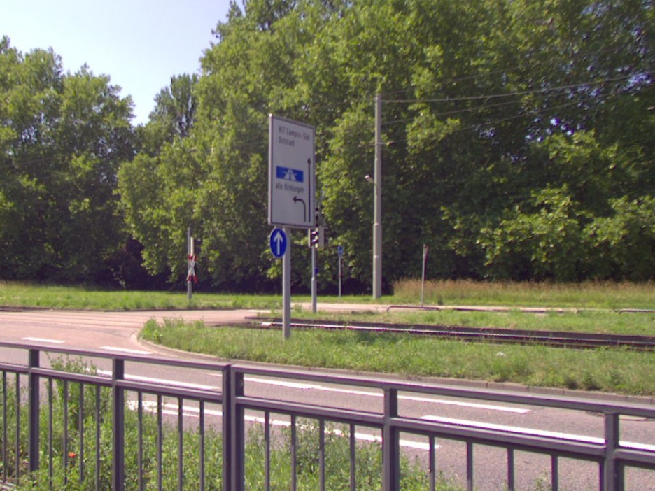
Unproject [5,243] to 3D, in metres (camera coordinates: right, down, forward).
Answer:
(-30.20, -0.23, 61.49)

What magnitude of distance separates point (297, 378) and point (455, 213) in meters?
32.5

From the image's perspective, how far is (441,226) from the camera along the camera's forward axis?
4370 cm

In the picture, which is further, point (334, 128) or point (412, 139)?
point (334, 128)

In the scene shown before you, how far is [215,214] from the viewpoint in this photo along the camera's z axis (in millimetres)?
50980

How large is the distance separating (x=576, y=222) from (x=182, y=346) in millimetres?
30592

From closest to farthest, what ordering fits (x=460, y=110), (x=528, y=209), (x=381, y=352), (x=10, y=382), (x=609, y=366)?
(x=10, y=382)
(x=609, y=366)
(x=381, y=352)
(x=528, y=209)
(x=460, y=110)

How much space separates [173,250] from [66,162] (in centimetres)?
1840

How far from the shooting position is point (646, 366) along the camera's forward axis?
10848mm

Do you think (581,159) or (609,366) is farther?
(581,159)

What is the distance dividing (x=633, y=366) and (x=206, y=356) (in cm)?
715

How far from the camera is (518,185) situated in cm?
4628

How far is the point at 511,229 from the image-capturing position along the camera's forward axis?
40025 millimetres

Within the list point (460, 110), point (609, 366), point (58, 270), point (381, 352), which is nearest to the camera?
point (609, 366)

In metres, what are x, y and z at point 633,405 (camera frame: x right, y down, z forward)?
(3.79, 1.99, 9.83)

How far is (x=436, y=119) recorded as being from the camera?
43281 millimetres

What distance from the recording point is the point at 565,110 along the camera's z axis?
4537 centimetres

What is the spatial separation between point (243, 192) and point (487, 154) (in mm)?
16134

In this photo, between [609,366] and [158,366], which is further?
[158,366]

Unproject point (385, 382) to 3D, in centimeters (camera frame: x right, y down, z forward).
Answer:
(88, 212, 1147)

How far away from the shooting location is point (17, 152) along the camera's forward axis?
208ft

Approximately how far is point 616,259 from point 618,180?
6.51 metres

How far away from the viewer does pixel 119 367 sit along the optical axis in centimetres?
1190
